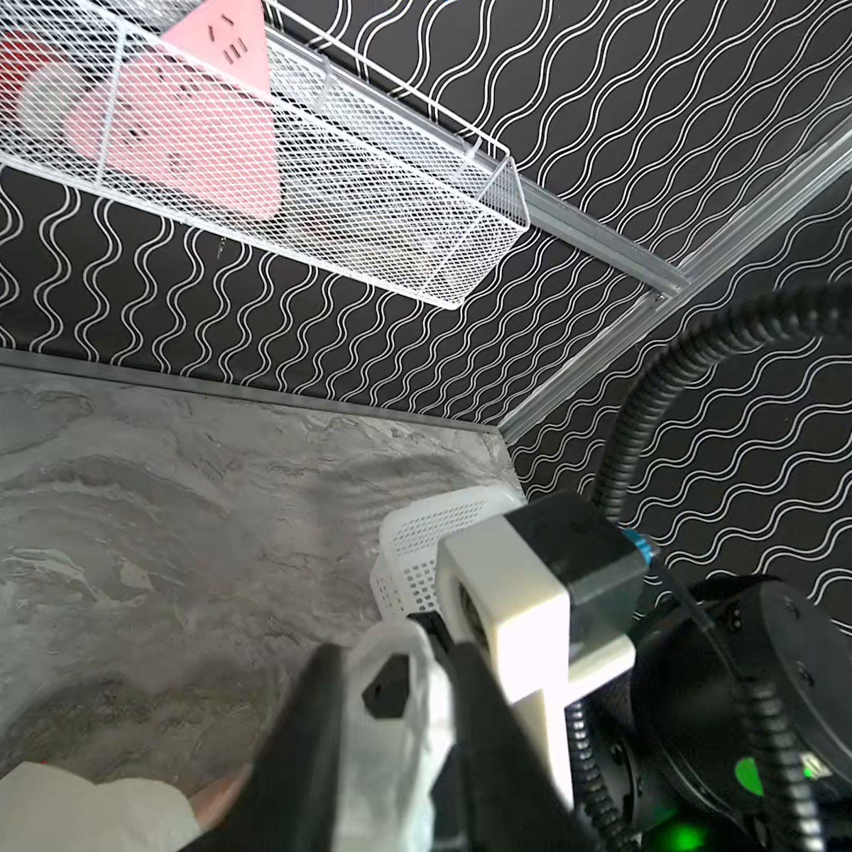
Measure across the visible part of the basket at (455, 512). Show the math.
Actual span ≈ 18.8 cm
Edge pixels: (377, 604), (474, 486)
Apparent span = sqrt((474 - 377)^2 + (604 - 486)^2) = 153 px
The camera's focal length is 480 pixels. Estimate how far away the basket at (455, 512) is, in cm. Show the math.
Distance = focal length * actual span / apparent span = 480 * 18.8 / 153 = 59.0 cm
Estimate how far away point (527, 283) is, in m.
0.68
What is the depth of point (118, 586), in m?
0.46
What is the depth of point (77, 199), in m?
0.43
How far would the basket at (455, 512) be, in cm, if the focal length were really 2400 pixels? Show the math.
Distance = focal length * actual span / apparent span = 2400 * 18.8 / 153 = 294.9 cm
